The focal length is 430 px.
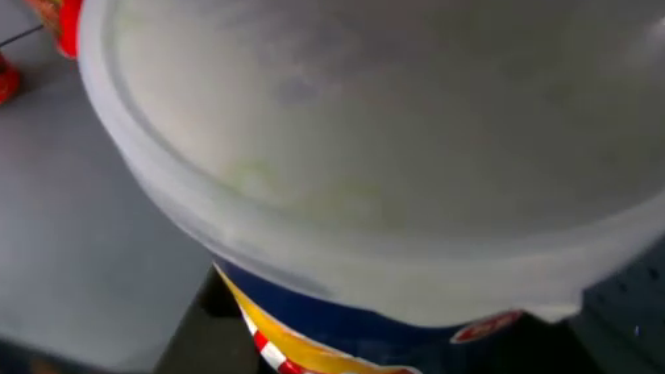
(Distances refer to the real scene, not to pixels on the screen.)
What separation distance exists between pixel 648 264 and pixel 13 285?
1.191 feet

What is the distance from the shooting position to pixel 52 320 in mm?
254

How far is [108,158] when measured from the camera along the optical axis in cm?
32.6

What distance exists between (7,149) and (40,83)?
0.243 feet

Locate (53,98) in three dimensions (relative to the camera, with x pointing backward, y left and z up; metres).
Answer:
(-0.361, 0.239, 0.076)

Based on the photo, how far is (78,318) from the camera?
25.5 centimetres

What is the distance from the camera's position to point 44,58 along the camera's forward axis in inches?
15.29

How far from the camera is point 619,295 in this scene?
0.23 m

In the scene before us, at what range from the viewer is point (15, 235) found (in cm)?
28.7

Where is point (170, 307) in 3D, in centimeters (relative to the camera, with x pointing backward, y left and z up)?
(-26.0, 10.1, -7.5)

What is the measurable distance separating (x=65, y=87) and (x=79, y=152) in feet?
0.26

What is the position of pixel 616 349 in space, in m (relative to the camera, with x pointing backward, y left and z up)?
(-0.248, -0.164, -0.094)

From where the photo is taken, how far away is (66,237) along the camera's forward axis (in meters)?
0.29

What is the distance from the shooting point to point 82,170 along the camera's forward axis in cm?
31.9

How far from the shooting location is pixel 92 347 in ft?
0.80
